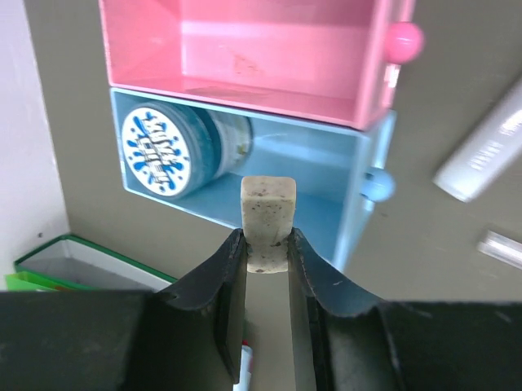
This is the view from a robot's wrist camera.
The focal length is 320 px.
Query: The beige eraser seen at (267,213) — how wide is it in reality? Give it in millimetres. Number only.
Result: 19
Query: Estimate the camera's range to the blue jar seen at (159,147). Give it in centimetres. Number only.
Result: 19.4
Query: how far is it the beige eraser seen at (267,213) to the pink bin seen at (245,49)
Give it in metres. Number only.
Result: 0.147
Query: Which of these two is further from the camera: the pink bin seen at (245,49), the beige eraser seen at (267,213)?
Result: pink bin
